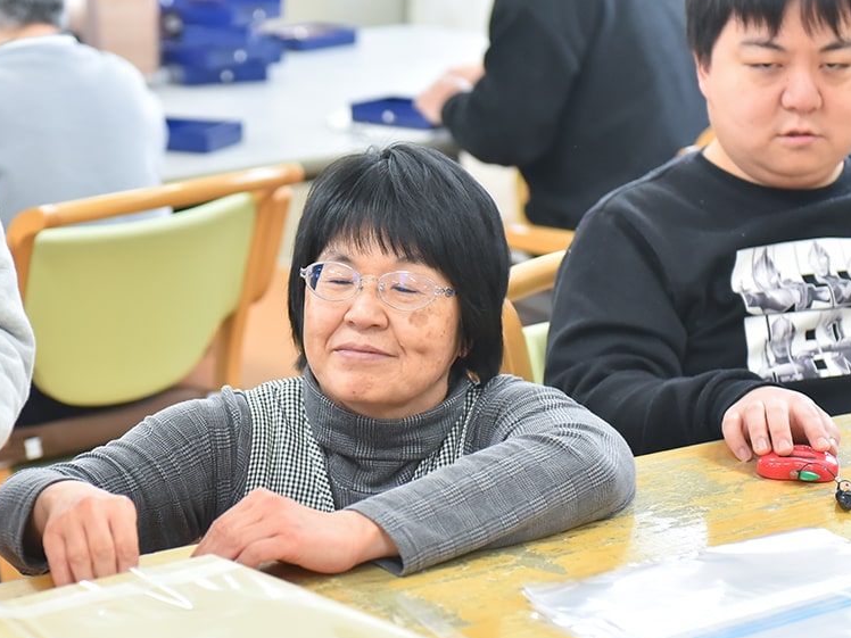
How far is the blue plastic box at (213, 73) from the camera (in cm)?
380.5
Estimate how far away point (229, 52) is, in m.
3.789
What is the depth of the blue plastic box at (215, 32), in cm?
378.5
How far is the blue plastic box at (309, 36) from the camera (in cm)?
432.4
